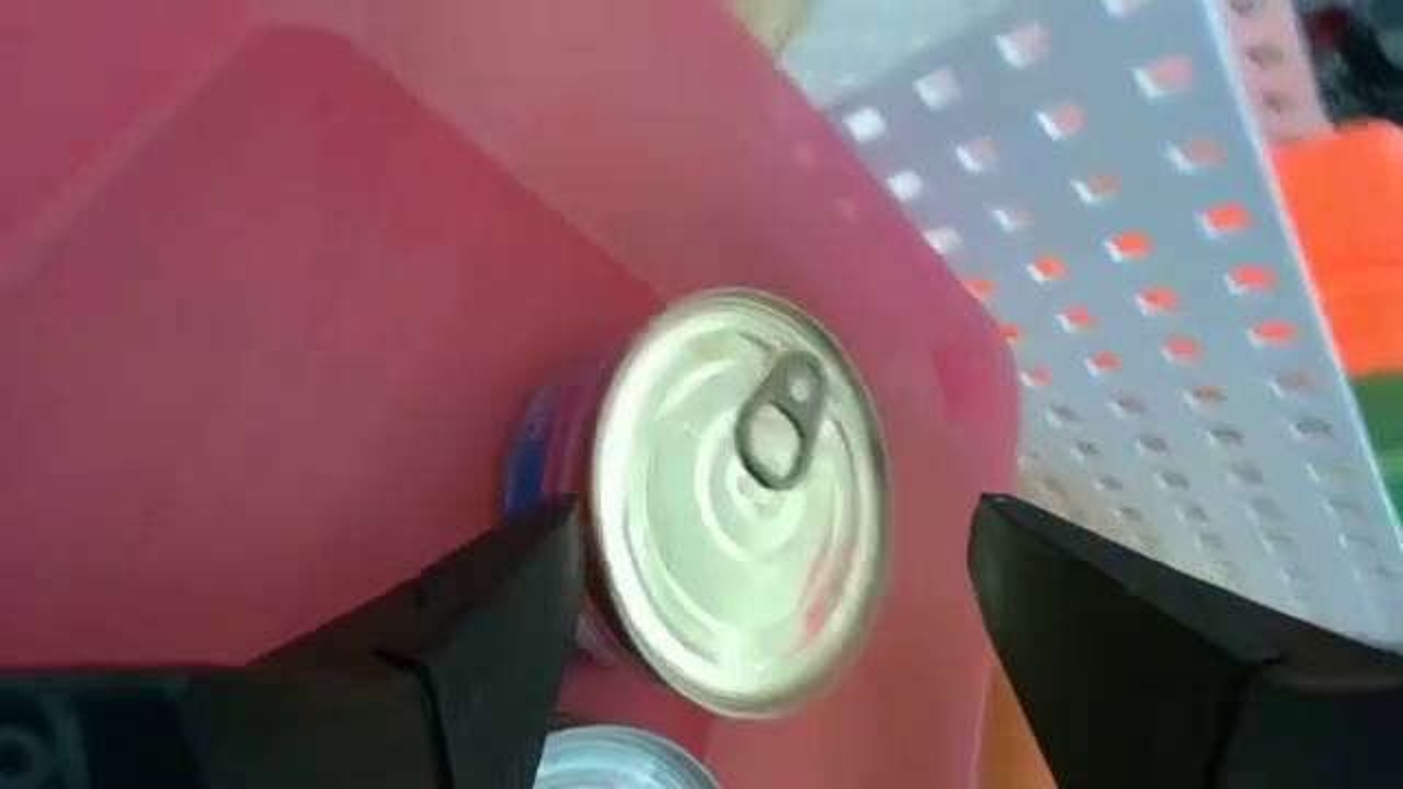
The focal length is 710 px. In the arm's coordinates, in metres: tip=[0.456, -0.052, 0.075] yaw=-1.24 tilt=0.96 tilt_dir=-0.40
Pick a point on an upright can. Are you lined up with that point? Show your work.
Upright can: pixel (735, 527)
Where the gripper would land, going straight down: (682, 529)
Offset right in the picture: about 0.012 m
Offset up in the picture: about 0.001 m
Picture right, in the arm's axes = (cos(yaw), sin(yaw)) = (cos(-1.24), sin(-1.24)) = (0.325, -0.946)
Picture up, in the arm's axes = (-sin(yaw), cos(yaw)) = (0.946, 0.325)
Move = offset right * picture right + offset up * picture up = 0.012 * (0.325, -0.946) + 0.001 * (0.946, 0.325) = (0.005, -0.011) m
Goal = tip + move = (0.456, -0.052) + (0.005, -0.011) = (0.461, -0.063) m
Distance to move = sqrt(0.005^2 + (-0.011)^2) = 0.012 m
Lined up (within 0.02 m)? 0.012 < 0.02, so yes
